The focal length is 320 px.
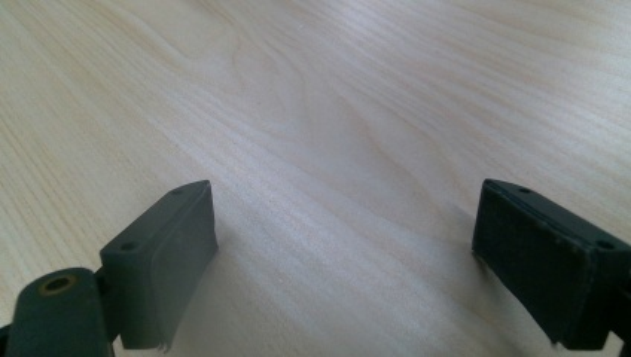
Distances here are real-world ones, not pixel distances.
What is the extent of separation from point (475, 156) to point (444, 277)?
0.05m

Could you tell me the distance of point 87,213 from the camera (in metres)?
0.11

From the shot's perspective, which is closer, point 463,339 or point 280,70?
point 463,339

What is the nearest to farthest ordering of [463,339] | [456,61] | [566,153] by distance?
[463,339]
[566,153]
[456,61]

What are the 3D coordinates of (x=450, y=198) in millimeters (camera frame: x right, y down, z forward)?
(46, 7, 110)

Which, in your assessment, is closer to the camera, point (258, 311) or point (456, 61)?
point (258, 311)

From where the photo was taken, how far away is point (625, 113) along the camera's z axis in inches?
4.89

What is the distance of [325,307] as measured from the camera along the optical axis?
9.4cm

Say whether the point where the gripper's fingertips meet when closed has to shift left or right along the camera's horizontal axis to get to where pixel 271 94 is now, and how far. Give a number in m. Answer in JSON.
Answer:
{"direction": "left", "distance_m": 0.027}

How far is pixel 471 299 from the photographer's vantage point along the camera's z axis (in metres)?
0.09

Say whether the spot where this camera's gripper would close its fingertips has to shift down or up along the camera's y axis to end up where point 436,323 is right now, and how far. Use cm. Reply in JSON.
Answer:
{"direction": "down", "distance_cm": 3.5}

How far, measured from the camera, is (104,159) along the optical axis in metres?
0.12

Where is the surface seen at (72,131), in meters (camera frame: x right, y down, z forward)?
(-0.096, -0.018, 0.127)

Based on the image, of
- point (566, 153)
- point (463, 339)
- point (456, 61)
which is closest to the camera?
point (463, 339)

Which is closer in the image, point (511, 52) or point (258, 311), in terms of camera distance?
point (258, 311)

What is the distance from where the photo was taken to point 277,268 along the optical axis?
0.329ft

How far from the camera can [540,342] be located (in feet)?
0.29

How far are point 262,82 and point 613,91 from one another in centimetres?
14.2

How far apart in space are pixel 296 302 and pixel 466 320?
49mm

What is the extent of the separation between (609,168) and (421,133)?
0.07m

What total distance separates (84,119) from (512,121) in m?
0.17

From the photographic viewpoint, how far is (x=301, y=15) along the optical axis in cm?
15.7

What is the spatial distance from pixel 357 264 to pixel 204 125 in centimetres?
7.9

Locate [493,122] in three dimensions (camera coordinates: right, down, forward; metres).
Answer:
(0.069, -0.021, 0.124)

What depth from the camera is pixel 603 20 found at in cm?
14.8

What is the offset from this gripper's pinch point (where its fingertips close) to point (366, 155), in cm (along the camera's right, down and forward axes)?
(1.0, -1.5, 0.6)

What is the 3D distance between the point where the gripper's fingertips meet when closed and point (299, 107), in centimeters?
4.2
